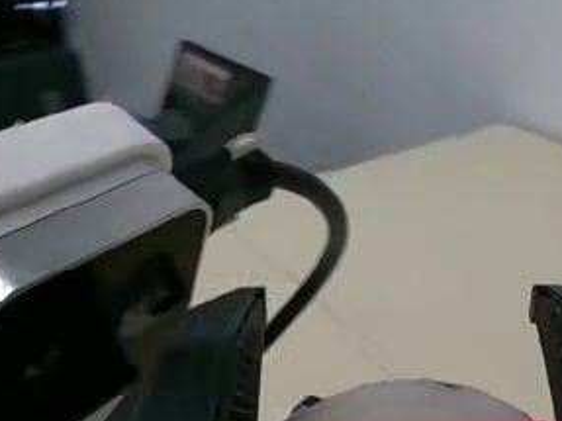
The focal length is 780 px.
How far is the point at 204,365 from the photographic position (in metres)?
0.074

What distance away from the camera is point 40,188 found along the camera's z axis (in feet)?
0.383

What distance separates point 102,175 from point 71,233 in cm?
1.3

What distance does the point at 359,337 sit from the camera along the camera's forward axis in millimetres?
553

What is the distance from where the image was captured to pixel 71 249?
0.111 metres

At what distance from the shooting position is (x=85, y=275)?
112 mm

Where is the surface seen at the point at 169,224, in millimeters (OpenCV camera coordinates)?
(-17, 2, 120)

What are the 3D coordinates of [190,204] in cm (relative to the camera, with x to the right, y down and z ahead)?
(-1.4, -0.1, 12.2)

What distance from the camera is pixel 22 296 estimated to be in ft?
0.347

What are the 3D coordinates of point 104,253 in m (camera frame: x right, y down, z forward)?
(-0.025, 0.006, 0.113)

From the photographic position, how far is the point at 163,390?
0.072m

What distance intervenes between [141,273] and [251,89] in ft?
2.914

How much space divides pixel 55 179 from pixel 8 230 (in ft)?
0.036

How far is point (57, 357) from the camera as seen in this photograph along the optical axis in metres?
0.117

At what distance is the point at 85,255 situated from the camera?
0.363ft
